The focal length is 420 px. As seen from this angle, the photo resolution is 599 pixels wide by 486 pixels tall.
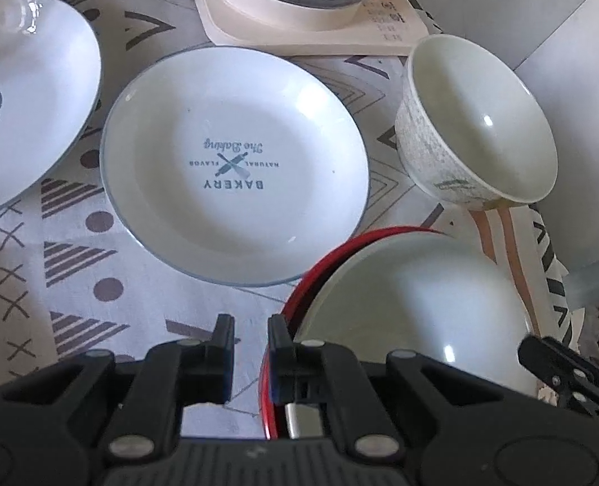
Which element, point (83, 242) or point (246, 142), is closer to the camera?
point (83, 242)

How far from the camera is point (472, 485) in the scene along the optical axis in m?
0.051

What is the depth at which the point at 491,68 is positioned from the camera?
320 millimetres

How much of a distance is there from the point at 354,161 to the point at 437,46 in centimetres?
13.0

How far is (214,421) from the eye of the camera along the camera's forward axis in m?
0.230

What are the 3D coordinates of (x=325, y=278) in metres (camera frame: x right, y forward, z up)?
(0.012, 0.193, -0.016)

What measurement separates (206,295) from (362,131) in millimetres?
181

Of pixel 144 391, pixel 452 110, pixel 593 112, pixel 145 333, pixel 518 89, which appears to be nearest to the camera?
pixel 144 391

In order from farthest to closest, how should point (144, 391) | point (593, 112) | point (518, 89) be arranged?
point (593, 112) → point (518, 89) → point (144, 391)

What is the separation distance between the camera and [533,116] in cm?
31.5

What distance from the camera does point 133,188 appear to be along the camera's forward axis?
0.241 meters

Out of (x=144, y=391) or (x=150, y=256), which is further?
(x=150, y=256)

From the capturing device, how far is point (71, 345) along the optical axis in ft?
0.702

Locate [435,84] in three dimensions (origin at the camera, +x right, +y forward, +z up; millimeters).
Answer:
(122, 334, 137)

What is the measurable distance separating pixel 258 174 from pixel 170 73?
3.74 inches

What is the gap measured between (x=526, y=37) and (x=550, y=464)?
0.973 meters

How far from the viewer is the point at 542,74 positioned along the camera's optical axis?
2.682 feet

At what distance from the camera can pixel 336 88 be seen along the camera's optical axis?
13.03 inches

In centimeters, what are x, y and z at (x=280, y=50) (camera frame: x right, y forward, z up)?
(-1.3, 31.2, 15.4)

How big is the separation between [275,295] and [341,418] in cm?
19.5

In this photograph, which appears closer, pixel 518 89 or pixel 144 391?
pixel 144 391

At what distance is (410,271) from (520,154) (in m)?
0.199

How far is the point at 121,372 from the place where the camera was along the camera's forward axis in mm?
87
